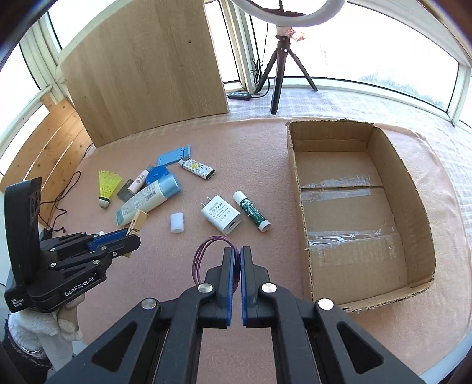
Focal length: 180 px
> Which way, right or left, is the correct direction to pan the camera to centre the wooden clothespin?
Left
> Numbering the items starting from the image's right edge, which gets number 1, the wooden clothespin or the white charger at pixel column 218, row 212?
The white charger
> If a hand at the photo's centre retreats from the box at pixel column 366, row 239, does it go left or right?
Left
